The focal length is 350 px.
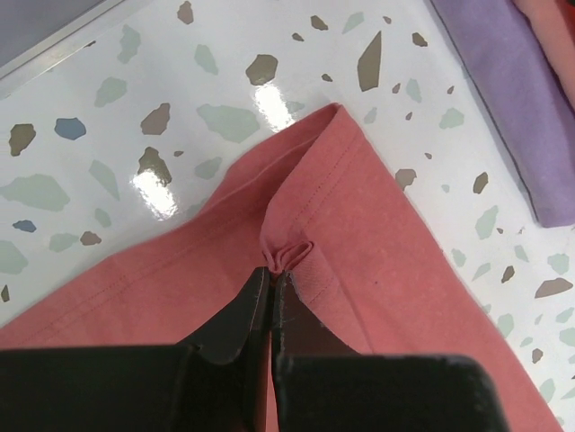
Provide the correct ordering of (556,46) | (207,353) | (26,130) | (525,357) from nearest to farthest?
(207,353)
(556,46)
(26,130)
(525,357)

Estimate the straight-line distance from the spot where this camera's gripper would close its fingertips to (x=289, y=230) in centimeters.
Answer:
6.0

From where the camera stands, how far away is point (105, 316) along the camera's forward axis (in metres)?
0.20

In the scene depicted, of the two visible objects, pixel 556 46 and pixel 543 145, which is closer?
pixel 556 46

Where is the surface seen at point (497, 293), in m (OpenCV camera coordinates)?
(0.136, 0.050, 0.231)

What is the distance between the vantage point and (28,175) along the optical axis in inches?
7.46

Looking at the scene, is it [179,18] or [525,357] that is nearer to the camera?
[179,18]

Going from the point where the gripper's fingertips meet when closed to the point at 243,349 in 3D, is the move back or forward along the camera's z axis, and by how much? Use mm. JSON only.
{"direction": "back", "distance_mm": 78}

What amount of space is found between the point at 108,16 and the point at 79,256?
0.13m

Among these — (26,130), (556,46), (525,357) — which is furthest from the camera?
(525,357)

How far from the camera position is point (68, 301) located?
0.20 m

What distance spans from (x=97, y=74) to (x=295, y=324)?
0.18 meters

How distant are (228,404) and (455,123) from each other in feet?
0.68

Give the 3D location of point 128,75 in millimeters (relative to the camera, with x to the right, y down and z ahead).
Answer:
(-88, -77, 186)

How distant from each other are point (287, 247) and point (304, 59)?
105 millimetres

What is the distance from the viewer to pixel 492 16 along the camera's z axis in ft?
0.57

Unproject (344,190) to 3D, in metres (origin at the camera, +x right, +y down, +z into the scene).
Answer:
(0.030, -0.017, 0.207)

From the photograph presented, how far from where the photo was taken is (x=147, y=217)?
0.655 feet

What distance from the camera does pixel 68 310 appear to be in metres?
0.20

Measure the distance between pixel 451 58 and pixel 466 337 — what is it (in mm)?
177

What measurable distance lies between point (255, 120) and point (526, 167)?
0.16 m

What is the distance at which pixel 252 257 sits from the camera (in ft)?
0.68

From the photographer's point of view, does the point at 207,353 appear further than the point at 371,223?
No

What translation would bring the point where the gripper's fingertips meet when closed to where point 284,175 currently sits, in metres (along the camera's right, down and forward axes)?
(0.003, -0.049, 0.053)

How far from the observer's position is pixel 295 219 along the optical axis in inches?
8.10

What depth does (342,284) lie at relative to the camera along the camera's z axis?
21.8 cm

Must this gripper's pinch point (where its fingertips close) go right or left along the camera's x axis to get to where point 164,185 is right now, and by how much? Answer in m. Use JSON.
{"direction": "left", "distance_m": 0.064}
